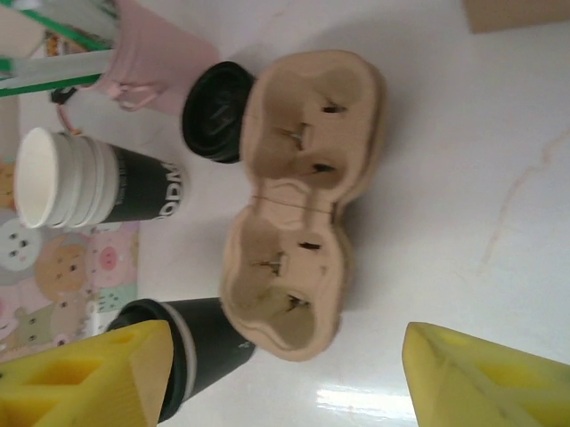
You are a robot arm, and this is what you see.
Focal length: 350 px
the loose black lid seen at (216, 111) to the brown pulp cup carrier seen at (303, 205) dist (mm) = 160
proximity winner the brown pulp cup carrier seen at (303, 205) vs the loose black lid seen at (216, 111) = brown pulp cup carrier
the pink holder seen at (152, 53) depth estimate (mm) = 313
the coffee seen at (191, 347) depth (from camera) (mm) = 247
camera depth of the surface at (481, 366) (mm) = 70
